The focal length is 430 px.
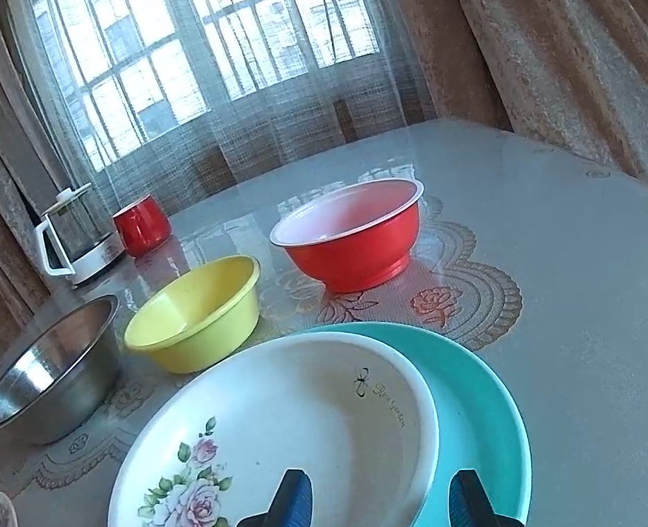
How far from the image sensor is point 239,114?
1125 millimetres

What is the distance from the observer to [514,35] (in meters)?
0.772

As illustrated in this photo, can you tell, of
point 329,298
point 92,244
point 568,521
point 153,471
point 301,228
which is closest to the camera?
point 568,521

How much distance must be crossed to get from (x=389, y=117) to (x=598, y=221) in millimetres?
907

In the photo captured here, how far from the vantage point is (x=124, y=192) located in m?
1.165

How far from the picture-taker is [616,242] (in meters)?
0.254

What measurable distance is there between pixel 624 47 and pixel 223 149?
1.093 m

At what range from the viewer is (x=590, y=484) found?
119mm

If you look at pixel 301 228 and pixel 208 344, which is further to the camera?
pixel 301 228

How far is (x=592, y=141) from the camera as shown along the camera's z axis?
2.607ft

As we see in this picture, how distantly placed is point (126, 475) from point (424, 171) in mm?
480

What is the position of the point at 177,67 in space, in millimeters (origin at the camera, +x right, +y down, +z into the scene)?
(-456, -624, 1169)

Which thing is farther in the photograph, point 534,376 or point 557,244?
point 557,244

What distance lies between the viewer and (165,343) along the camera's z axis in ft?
0.853

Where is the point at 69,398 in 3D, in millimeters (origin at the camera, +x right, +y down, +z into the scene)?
(-200, 89, 275)

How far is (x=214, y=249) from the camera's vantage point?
1.813 feet

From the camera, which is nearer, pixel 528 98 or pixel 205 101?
pixel 528 98

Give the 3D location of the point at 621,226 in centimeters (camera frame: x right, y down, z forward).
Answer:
(22.5, -4.2, 27.3)

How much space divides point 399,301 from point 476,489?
192 millimetres

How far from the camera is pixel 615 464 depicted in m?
0.121

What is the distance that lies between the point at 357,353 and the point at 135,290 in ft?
1.468

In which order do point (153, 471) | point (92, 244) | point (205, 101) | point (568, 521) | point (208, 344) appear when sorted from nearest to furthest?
point (568, 521) < point (153, 471) < point (208, 344) < point (92, 244) < point (205, 101)

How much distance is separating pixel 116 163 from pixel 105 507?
1157 millimetres
